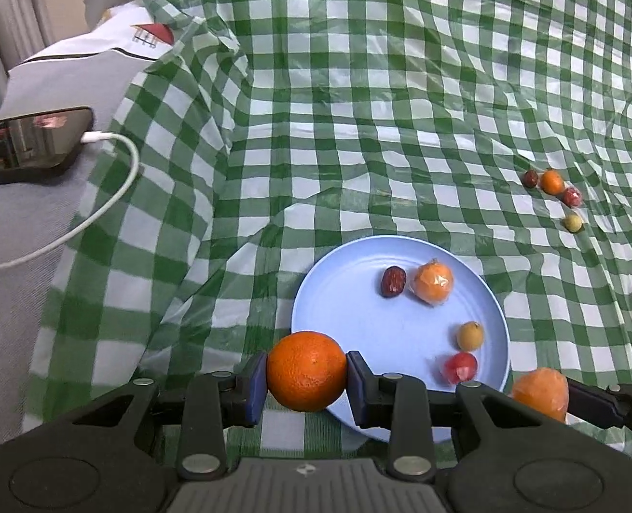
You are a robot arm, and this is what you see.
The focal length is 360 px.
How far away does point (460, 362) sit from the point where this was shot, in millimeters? 272 mm.
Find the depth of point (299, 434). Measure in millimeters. 250 mm.
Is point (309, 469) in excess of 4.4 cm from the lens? Yes.
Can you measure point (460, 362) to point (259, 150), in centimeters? 35 cm.
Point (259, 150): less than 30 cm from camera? No.
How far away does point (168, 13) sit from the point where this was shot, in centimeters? 36 cm.
